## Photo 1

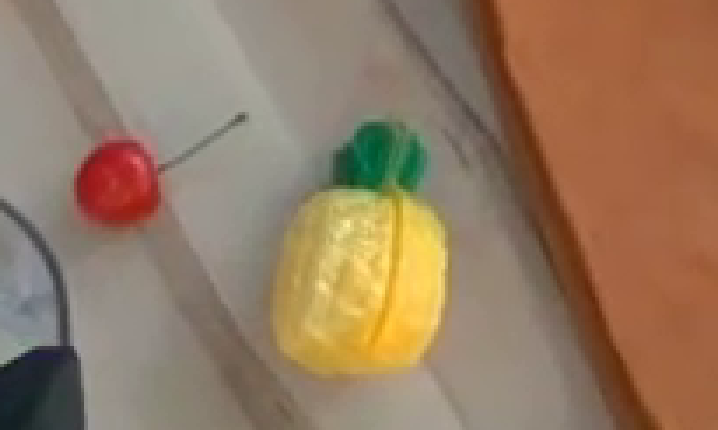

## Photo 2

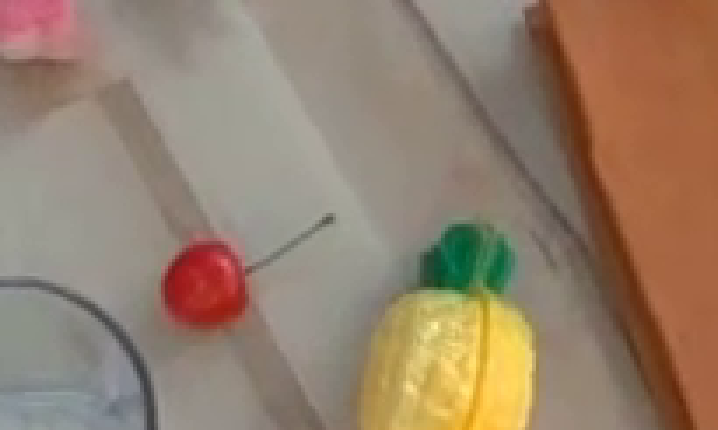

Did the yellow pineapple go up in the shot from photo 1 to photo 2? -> No.
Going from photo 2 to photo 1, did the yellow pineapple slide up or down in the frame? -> Up.
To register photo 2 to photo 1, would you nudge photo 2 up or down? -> Up.
